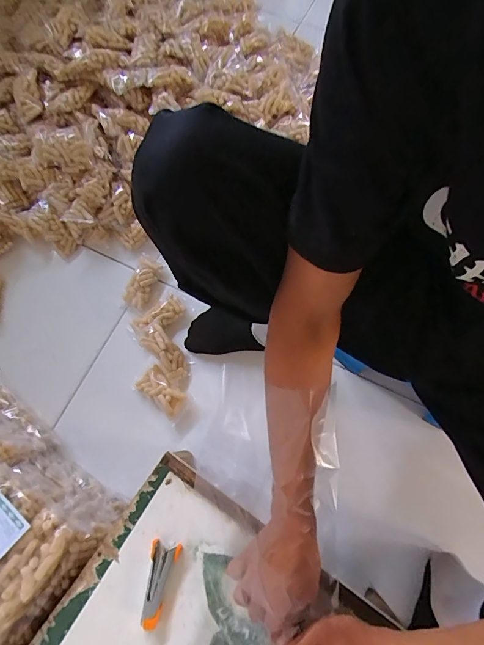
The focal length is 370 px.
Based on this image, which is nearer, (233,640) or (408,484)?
(233,640)

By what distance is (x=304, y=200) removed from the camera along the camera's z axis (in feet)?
0.966

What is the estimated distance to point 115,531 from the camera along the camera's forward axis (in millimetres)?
487

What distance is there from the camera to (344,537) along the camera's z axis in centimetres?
63.6

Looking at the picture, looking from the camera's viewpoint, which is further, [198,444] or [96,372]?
[96,372]

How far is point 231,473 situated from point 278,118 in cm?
72.6

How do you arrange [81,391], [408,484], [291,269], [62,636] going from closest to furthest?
[291,269] < [62,636] < [408,484] < [81,391]

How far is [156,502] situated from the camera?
0.498 m

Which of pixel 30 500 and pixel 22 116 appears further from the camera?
pixel 22 116

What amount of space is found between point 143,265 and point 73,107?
359 mm

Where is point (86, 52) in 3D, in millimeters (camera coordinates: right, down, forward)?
(-324, -562, 766)

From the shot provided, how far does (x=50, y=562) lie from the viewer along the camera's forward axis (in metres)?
0.452

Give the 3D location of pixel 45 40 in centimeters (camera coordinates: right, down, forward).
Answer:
(-43.2, -62.1, 81.0)

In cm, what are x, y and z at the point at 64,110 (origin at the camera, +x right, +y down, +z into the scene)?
(-36.6, -43.8, 75.9)

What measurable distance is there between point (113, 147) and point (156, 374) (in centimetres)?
48.4

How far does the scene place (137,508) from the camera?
495mm

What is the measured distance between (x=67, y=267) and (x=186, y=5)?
699 millimetres

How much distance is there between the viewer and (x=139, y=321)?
28.35 inches

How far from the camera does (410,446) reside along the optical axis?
0.666 meters

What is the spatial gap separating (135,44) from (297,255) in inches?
29.54

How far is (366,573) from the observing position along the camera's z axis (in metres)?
0.613

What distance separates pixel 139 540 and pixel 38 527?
126 mm

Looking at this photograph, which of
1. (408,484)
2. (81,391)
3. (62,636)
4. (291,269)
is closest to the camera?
(291,269)
